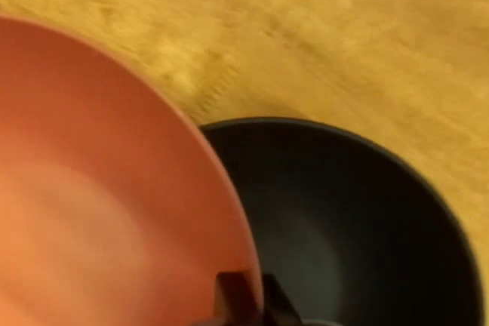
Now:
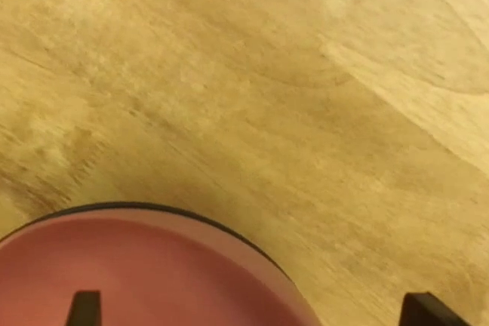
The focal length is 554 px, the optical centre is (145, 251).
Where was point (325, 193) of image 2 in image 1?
[483, 125]
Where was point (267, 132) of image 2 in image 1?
[421, 54]
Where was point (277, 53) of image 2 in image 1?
out of view
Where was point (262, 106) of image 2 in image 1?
[418, 24]
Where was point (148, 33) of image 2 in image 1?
out of view
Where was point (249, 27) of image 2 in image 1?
out of view
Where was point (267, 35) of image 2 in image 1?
out of view
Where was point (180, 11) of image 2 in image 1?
out of view
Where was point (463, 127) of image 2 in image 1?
out of view
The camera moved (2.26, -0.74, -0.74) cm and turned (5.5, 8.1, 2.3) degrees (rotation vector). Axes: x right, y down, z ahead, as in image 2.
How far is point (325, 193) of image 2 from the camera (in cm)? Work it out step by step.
Same point in image 1: (483, 125)
Lens distortion: small
Corrected for the turn = (483, 125) rotated by (-5.5, -8.1, -2.3) degrees = (375, 176)
Parallax in x = 375 − 325 = 50 px
Pixels from centre = 375 − 145 = 230 px
Depth = (focal length × move right − pixels from centre × move ahead) / parallax = (554 × 2.26 − 230 × (-0.74)) / 50 = (1252.04 − (-170.2)) / 50 = 1422.24 / 50 = 28.4 cm
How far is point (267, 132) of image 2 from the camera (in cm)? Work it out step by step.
Same point in image 1: (421, 54)
Lens distortion: small
Corrected for the turn = (421, 54) rotated by (-5.5, -8.1, -2.3) degrees = (317, 113)
Parallax in x = 317 − 267 = 50 px
Pixels from centre = 317 − 145 = 172 px
Depth = (focal length × move right − pixels from centre × move ahead) / parallax = (554 × 2.26 − 172 × (-0.74)) / 50 = (1252.04 − (-127.28)) / 50 = 1379.32 / 50 = 27.6 cm
